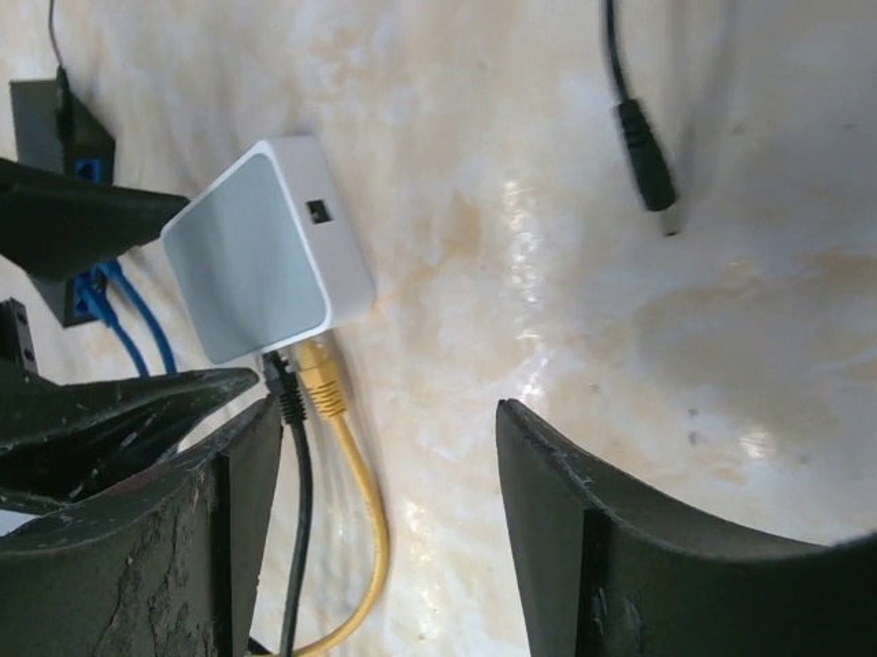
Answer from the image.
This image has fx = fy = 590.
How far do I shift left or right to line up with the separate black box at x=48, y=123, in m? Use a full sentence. With respect to the gripper tips, the lateral displacement of the separate black box at x=48, y=123 is 0.184 m left.
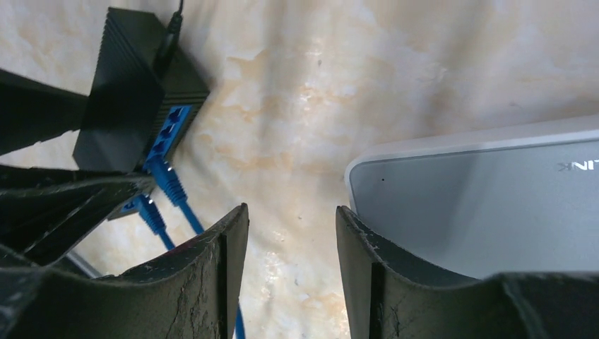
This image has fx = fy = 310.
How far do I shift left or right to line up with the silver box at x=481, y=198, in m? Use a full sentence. With respect to the gripper tips, the lateral displacement of the silver box at x=481, y=198 is 0.069 m right.
